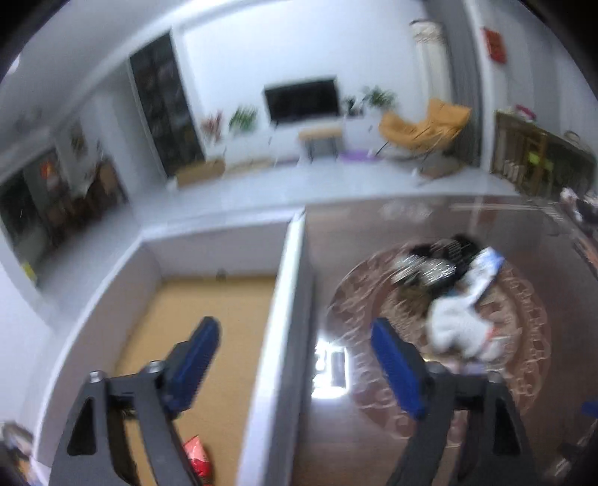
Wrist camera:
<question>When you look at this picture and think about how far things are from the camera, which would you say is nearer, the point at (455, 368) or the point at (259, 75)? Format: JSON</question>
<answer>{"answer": "point at (455, 368)"}</answer>
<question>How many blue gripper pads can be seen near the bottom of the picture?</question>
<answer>There are two blue gripper pads.</answer>
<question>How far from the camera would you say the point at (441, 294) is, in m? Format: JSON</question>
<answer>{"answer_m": 0.26}</answer>
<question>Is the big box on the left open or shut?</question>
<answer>Open</answer>
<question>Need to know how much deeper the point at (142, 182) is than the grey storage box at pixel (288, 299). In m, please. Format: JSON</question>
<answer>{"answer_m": 3.42}</answer>
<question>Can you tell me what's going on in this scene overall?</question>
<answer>A gripper with blue pads is held over a shiny brown surface, with a pale-sided box on the left that has a small red item inside. On the right, a white glove-like object, something black and shiny, and a blue and white packet lie on a round decorative pattern. Behind them is a bright room with a dark TV screen, plants and a tan chair.</answer>
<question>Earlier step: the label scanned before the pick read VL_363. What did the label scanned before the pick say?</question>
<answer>The label read VL_363.</answer>
